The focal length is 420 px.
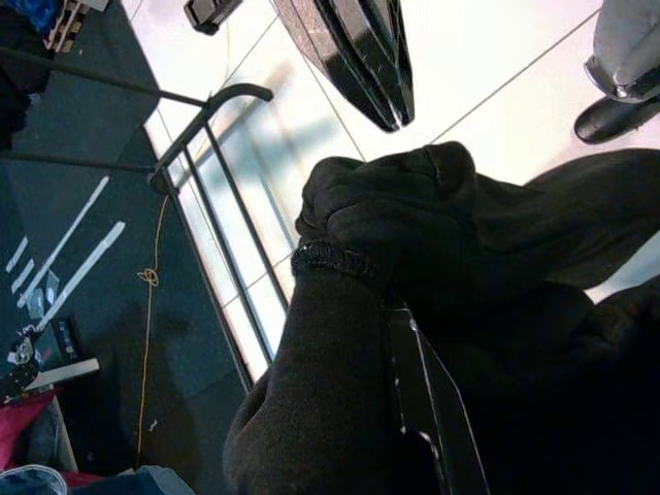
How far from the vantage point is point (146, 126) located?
54.52 inches

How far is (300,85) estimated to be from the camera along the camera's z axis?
41.43 inches

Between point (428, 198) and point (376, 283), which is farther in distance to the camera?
point (428, 198)

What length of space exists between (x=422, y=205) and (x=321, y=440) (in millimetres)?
80

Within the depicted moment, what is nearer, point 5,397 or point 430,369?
point 430,369

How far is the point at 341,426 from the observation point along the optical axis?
0.070 metres

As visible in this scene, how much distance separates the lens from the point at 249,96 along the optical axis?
3.762 feet

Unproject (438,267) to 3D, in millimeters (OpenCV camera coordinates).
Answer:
(30, 7, 118)

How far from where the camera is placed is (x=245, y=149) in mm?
1157

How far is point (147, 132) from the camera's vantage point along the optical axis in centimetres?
138.1

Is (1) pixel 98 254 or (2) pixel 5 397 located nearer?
(2) pixel 5 397

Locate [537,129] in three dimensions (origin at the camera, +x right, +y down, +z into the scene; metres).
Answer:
(0.373, -0.208, 0.751)

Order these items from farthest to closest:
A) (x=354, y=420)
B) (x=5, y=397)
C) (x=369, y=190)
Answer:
(x=5, y=397), (x=369, y=190), (x=354, y=420)

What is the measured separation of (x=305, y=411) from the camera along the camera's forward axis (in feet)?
0.233

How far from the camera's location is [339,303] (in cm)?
8.6

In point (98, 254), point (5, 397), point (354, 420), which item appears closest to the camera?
point (354, 420)

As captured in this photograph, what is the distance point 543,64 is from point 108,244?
4.687ft

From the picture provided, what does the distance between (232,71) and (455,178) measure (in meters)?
1.191

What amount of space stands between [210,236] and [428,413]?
3.938 feet

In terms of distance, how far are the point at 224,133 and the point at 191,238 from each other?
32.5 cm

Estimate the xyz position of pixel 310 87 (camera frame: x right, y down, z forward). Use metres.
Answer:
(-0.054, -0.390, 1.033)

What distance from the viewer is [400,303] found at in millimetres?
95

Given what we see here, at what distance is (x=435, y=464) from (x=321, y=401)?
21mm
